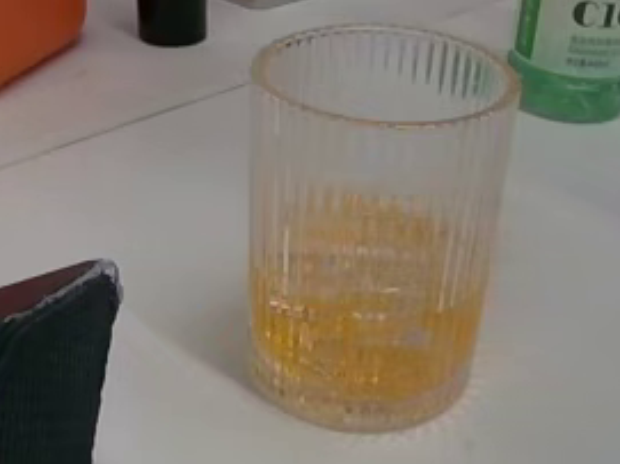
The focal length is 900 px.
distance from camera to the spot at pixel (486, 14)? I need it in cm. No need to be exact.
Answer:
Around 56cm.
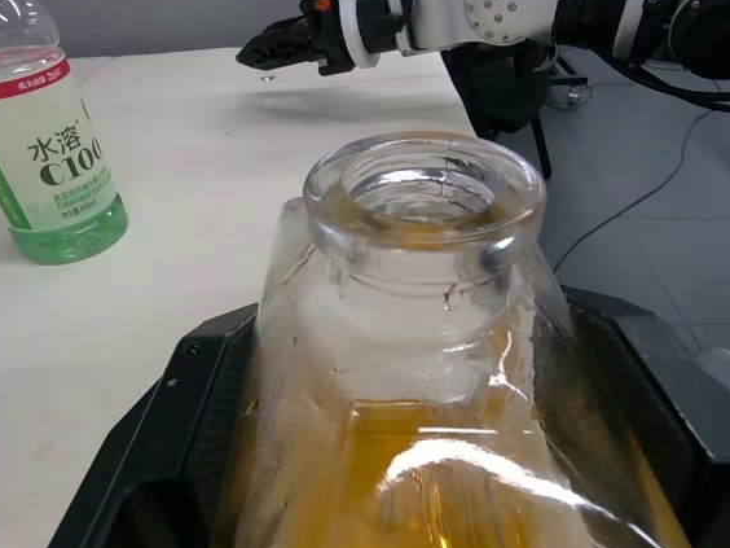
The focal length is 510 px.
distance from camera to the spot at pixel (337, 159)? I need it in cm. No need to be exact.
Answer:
Around 9cm.
